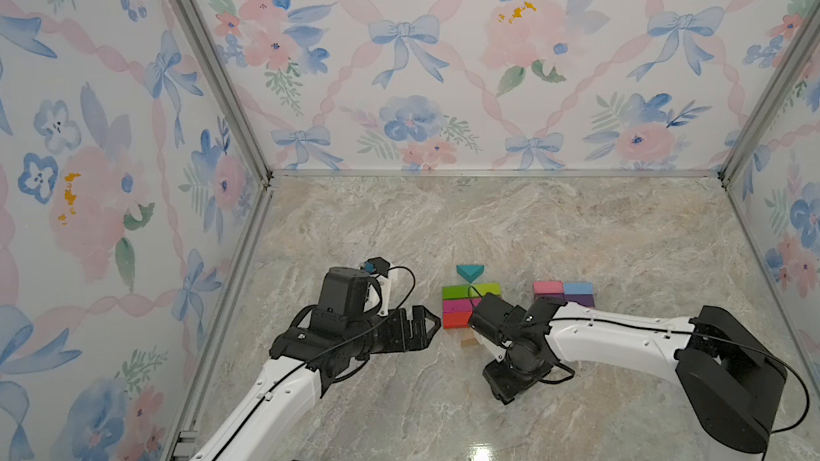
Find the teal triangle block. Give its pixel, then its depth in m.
(469, 273), 1.023 m
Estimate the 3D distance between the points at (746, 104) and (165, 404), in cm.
134.4
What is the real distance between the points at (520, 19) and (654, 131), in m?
0.45
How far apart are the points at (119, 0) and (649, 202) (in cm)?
111.4
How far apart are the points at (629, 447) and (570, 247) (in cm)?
42.5
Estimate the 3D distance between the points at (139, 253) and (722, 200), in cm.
122.4
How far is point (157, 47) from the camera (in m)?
0.87
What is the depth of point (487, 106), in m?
1.12
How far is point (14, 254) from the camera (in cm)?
56.5
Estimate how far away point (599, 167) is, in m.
1.26
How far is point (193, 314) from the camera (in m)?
0.96
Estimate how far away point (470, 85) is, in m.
1.07
